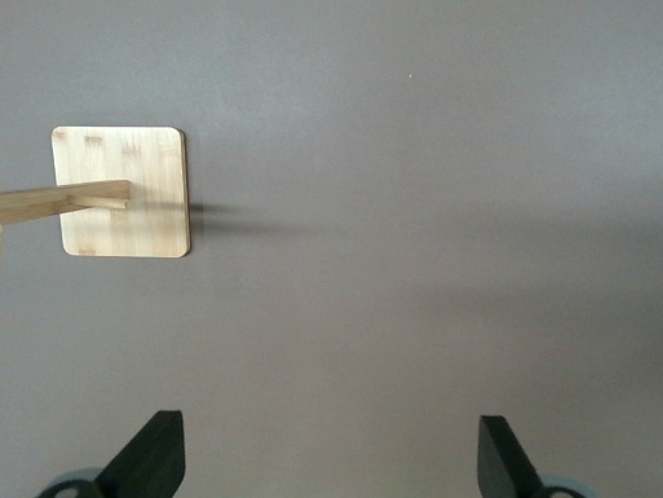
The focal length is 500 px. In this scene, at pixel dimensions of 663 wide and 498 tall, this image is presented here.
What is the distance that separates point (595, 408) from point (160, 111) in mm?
676

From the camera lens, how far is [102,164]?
0.627 metres

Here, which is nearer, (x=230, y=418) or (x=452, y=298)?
(x=452, y=298)

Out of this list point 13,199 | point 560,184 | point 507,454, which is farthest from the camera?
point 560,184

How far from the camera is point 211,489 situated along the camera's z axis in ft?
2.343

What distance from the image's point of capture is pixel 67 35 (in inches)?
24.14

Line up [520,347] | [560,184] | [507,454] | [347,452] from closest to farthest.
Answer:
1. [507,454]
2. [560,184]
3. [520,347]
4. [347,452]

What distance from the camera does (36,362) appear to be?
698 millimetres

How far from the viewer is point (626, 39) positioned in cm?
55.9

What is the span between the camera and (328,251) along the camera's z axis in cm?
63.5

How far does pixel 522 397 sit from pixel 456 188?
294 mm

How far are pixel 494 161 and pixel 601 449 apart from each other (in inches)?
16.57

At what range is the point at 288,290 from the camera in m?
0.649

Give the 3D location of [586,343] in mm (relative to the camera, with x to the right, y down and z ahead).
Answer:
(332, 123, 629)

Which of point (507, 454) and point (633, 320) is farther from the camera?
point (633, 320)

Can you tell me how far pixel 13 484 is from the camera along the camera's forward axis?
2.418 feet

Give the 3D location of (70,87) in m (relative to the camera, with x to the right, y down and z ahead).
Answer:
(-0.315, -0.195, 0.624)

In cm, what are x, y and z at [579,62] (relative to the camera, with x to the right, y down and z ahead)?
(29.1, -21.8, 56.8)

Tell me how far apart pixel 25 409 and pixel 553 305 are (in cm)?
72.9

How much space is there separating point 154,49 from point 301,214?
0.260 metres

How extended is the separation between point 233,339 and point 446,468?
34.2 cm

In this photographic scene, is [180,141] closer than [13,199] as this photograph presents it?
No

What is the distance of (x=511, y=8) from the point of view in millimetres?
564
